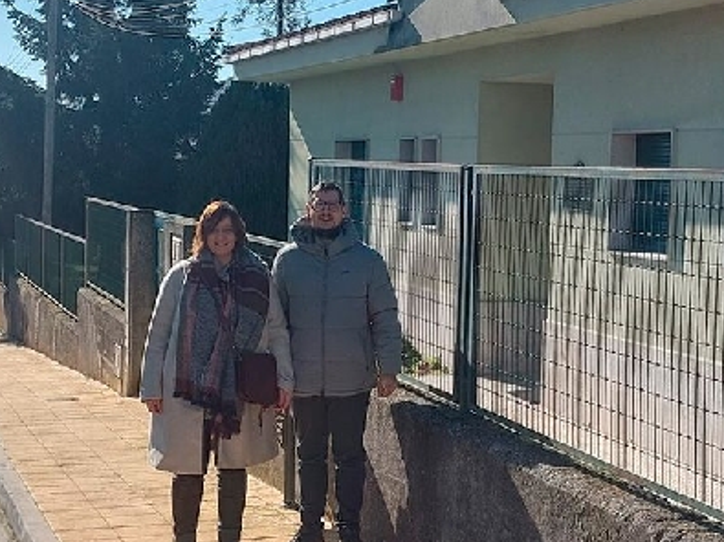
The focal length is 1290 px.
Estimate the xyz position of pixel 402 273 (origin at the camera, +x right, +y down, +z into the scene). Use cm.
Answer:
(21, 1, 667)

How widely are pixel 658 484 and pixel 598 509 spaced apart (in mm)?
228

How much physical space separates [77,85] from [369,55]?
25017mm

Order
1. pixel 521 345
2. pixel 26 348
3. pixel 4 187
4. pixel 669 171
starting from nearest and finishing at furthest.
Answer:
1. pixel 669 171
2. pixel 521 345
3. pixel 26 348
4. pixel 4 187

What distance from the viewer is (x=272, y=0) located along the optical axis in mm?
42107

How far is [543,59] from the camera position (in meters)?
11.1

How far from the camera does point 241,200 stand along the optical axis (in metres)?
29.7

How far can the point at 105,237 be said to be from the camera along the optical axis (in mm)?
15312

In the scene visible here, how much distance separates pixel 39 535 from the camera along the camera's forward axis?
6.83m

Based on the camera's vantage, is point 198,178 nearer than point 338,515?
No

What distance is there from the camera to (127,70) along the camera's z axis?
36759 millimetres

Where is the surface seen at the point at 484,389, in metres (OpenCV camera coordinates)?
(0.55, 0.53, 5.81)

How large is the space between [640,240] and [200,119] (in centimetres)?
3310

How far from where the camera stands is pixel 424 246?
6.29 meters

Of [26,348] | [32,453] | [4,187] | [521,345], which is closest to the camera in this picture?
[521,345]

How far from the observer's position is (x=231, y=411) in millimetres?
5839

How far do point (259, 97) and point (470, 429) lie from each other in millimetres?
25326

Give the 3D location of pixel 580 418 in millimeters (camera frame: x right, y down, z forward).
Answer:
(851, 576, 5092)

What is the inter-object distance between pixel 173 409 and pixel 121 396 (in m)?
7.18

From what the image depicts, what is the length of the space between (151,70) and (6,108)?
4.38m

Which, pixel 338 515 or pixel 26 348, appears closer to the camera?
pixel 338 515

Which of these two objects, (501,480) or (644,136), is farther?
(644,136)

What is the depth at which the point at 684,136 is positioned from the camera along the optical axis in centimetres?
922
